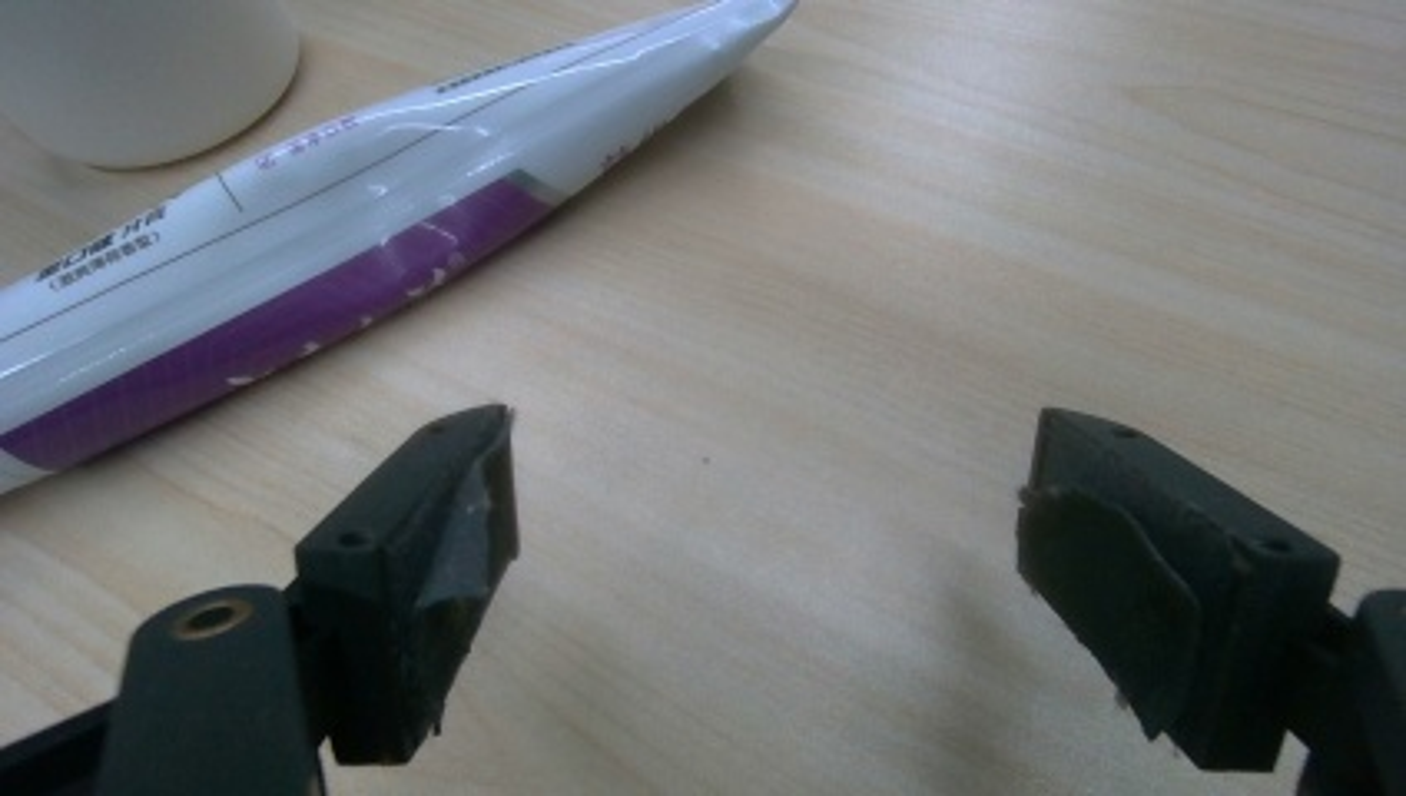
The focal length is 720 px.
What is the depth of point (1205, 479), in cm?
7.2
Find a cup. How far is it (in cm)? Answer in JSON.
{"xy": [137, 77], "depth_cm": 16.2}
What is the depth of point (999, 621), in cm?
11.5
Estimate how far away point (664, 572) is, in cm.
12.2
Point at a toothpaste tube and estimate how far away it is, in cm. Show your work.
Pixel: (353, 217)
Edge pixels: (338, 120), (420, 293)
Span in pixels = √((420 − 338)² + (293 − 120)²) = 191 px
Physical span ≈ 3.5 cm
Depth = focal length × physical span / span in pixels = 720 × 3.5 / 191 = 13.2 cm
